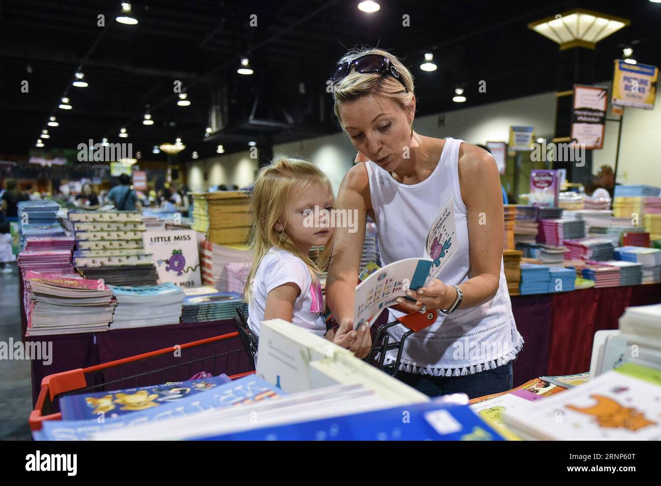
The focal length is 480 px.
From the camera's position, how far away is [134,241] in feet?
10.3

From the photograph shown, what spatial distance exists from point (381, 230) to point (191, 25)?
8.93m

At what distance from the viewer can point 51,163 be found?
71.2 feet

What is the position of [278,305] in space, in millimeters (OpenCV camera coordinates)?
(-147, 179, 1363)

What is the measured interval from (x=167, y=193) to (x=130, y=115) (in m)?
4.87

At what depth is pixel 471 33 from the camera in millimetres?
7918

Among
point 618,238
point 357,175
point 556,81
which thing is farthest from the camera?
point 556,81

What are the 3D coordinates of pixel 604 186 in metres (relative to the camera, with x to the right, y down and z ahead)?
(3.64, -0.75, 6.36)

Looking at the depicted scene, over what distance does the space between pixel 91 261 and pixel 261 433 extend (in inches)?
113

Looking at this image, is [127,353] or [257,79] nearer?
[127,353]

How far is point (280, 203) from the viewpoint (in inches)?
61.7

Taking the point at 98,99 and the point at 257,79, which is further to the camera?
the point at 98,99

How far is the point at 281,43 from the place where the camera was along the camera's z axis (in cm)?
1033

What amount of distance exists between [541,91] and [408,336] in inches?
409

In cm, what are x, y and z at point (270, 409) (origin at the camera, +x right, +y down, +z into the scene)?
(-7, 21, 59)

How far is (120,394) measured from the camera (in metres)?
0.83

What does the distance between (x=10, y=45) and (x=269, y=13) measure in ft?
16.3

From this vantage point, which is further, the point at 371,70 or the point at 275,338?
the point at 371,70

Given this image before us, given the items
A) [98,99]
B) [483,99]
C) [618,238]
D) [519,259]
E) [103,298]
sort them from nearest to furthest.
[103,298], [519,259], [618,238], [483,99], [98,99]

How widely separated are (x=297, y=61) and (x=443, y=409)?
11.8 meters

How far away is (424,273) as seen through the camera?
117 cm

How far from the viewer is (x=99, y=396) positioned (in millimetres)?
820

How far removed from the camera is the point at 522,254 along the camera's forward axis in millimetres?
3525
